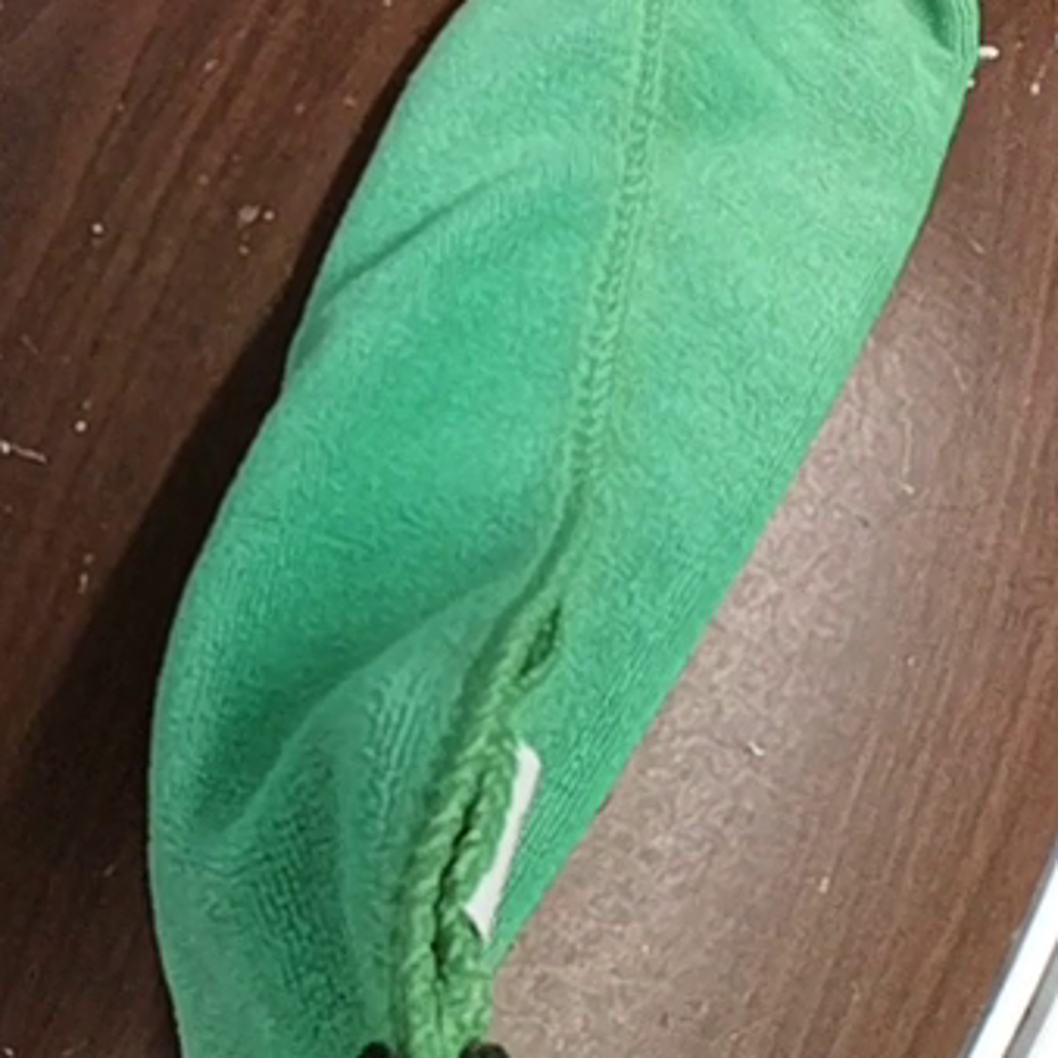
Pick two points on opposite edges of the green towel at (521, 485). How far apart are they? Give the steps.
Real size ~ 8.9 cm
Endpoints: (289, 369), (724, 587)
Size in pixels = sqrt((724 - 289)**2 + (587 - 369)**2) = 487 px
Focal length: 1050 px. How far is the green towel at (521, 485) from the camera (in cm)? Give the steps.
Depth = focal length * real size / size in pixels = 1050 * 8.9 / 487 = 19.2 cm
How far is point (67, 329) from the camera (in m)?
0.189
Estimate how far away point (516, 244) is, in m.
0.179
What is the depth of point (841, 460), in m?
0.205
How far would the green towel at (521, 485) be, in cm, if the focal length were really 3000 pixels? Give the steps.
Depth = focal length * real size / size in pixels = 3000 * 8.9 / 487 = 54.8 cm
